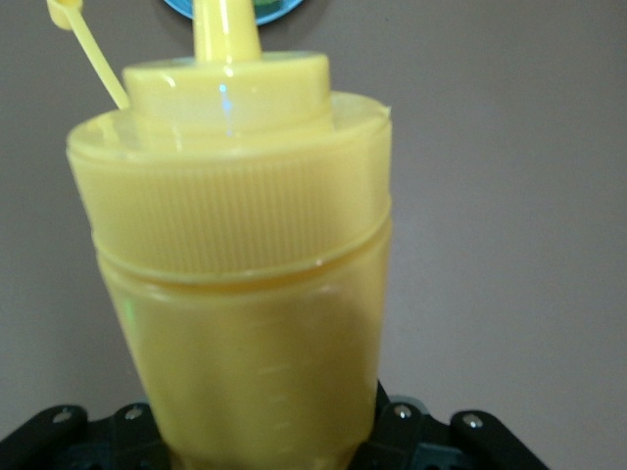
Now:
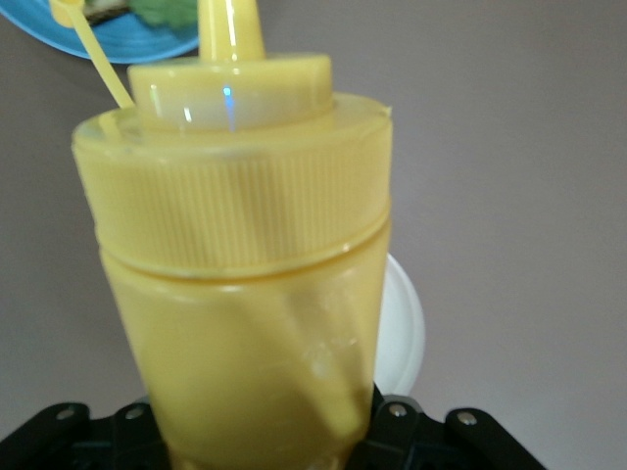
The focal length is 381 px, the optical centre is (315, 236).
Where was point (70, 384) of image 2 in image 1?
[71, 233]
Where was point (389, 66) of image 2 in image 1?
[378, 75]
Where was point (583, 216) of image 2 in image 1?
[510, 232]
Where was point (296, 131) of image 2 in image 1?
moved
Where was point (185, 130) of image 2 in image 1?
moved
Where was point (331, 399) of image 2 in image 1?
moved
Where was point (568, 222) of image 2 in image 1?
[497, 233]
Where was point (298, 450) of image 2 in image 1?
moved
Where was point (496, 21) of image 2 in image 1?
[463, 66]
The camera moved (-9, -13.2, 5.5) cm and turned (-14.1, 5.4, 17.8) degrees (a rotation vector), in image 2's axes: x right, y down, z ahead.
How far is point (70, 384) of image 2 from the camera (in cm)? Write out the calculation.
Same point in image 1: (71, 233)
Lens distortion: small
Without the rotation = (71, 233) rotated by (14.1, -5.4, -17.8) degrees = (12, 223)
Parallax in y = 223 − 384 = -161 px
Pixels from centre = 223 − 236 = -13 px
Depth = (focal length × move down − pixels from centre × move ahead) / parallax = (381 × (-13.2) − (-13) × 5.5) / (-161) = (-5029.2 − (-71.5)) / (-161) = -4957.7 / (-161) = 30.8 cm
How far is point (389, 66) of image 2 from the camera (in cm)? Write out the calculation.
Same point in image 1: (378, 75)
Lens distortion: small
Without the rotation = (378, 75) rotated by (14.1, -5.4, -17.8) degrees = (273, -57)
Parallax in y = -57 − 66 = -123 px
Pixels from centre = -57 − 236 = -293 px
Depth = (focal length × move down − pixels from centre × move ahead) / parallax = (381 × (-13.2) − (-293) × 5.5) / (-123) = (-5029.2 − (-1611.5)) / (-123) = -3417.7 / (-123) = 27.8 cm
